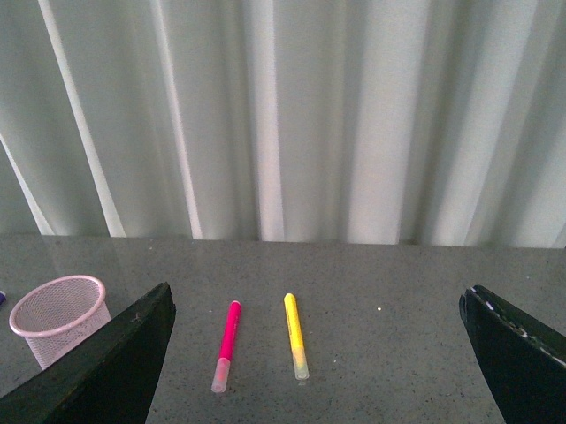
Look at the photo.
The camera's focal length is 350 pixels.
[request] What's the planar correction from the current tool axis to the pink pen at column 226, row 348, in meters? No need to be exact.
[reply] left by 0.08 m, down by 0.28 m
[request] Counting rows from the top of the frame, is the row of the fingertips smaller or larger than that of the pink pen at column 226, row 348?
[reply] smaller
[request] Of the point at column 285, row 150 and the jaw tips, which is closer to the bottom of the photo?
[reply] the jaw tips
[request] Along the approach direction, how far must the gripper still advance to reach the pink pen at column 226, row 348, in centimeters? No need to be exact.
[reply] 21 cm
